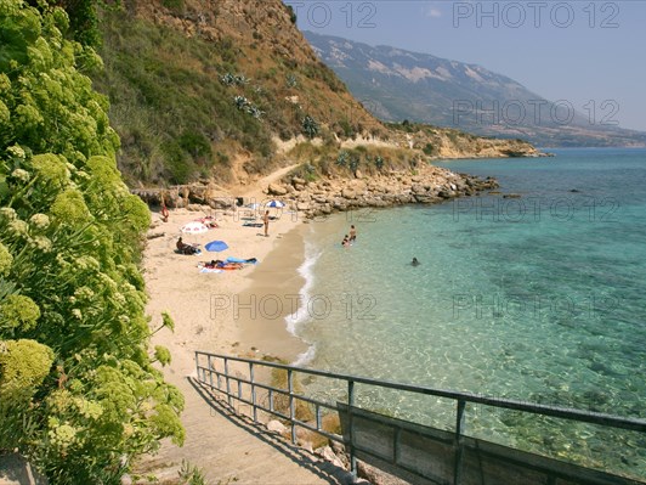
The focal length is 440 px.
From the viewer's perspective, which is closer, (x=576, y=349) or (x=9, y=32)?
(x=9, y=32)

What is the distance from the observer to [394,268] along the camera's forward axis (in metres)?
22.9

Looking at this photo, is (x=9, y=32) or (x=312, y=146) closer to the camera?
(x=9, y=32)

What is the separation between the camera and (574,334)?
15032 millimetres

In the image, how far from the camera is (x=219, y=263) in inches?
853

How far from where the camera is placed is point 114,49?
4440 cm

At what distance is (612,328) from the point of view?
50.8 ft

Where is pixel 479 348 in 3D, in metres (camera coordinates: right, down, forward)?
(5.03, 3.40, 13.95)

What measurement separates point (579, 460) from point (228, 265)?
16.5m

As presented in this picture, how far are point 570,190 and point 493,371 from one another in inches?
2368

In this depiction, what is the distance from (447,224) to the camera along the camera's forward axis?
1417 inches

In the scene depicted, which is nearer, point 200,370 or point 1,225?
point 1,225

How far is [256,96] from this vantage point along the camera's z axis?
53276 millimetres

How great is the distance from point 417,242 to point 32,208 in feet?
87.2

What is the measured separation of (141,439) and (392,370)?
962cm

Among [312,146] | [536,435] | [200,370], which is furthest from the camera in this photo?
[312,146]

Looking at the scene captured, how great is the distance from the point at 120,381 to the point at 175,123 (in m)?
41.0

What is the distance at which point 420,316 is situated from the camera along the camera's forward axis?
645 inches

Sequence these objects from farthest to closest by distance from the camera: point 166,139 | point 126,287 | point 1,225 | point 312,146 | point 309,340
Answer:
point 312,146, point 166,139, point 309,340, point 126,287, point 1,225

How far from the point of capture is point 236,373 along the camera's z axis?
1187 centimetres

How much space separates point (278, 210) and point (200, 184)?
7.34 metres

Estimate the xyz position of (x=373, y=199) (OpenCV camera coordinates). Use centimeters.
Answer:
(520, -437, 4468)

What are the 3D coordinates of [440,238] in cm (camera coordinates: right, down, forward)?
(819, -26, 3025)
